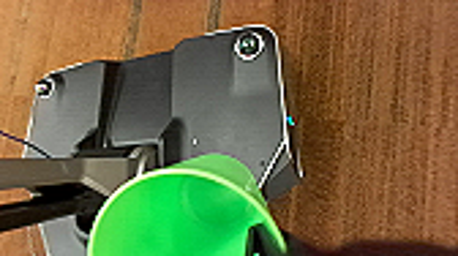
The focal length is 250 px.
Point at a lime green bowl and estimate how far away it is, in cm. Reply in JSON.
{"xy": [184, 211], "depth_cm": 17.7}
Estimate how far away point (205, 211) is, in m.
0.186
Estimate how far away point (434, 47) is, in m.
0.631
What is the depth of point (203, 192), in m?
0.181
